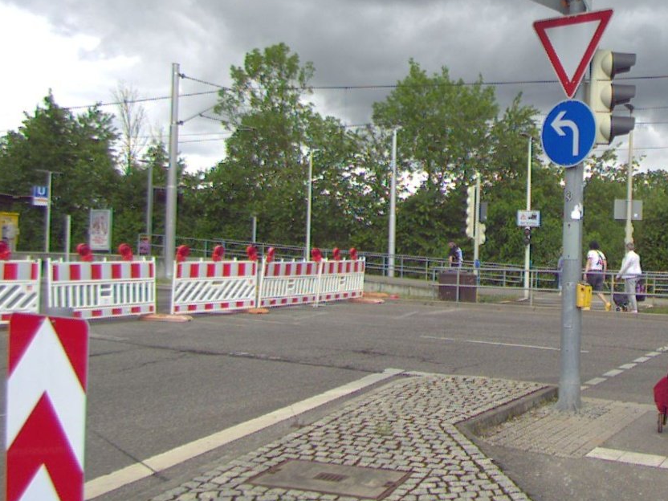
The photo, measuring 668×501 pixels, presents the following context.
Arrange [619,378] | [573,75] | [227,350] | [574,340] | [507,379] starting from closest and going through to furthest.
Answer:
1. [573,75]
2. [507,379]
3. [619,378]
4. [227,350]
5. [574,340]

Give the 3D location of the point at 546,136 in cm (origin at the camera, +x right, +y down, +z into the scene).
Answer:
(194, -101, 704)

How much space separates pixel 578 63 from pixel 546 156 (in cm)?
85

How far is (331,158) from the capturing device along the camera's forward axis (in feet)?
140

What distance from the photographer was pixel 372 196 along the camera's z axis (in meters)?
40.9

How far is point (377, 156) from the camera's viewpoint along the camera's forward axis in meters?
46.2

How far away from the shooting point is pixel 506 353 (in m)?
10.4

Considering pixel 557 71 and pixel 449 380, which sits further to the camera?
pixel 449 380

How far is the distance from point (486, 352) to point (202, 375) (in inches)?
149

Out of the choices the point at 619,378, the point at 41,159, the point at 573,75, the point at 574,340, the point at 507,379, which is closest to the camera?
the point at 573,75

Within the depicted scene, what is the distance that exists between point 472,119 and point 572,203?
6880mm

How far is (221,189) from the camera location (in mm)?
47646

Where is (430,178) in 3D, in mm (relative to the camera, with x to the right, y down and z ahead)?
(5597, -3953, 45212)

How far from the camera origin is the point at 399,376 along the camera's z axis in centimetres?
770

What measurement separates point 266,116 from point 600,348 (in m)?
35.6

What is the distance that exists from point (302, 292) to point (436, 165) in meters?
21.8

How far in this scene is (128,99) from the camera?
54.9 metres

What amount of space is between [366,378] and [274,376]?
979 millimetres

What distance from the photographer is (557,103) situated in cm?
698

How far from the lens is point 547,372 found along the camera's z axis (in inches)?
352

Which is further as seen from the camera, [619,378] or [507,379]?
[619,378]

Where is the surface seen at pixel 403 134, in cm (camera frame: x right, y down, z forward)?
(360, -577, 4080)

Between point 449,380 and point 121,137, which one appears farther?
point 121,137
